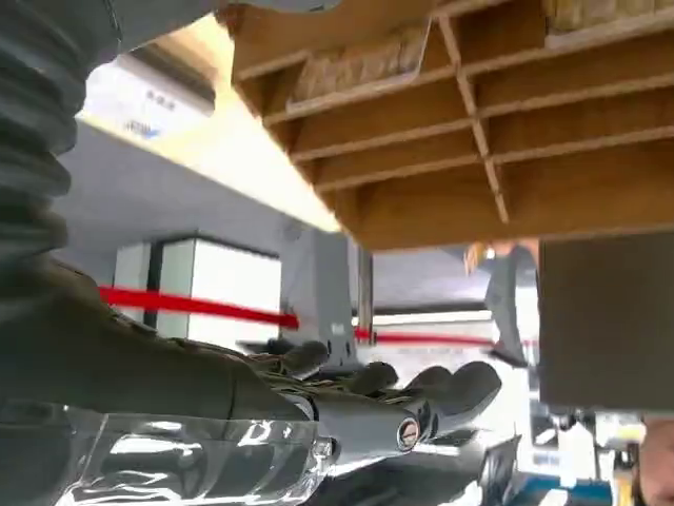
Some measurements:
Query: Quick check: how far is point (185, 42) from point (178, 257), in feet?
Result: 11.5 feet
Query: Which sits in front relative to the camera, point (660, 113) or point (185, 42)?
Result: point (660, 113)
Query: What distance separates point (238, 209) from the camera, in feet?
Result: 9.9 feet
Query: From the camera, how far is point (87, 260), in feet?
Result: 14.0 feet
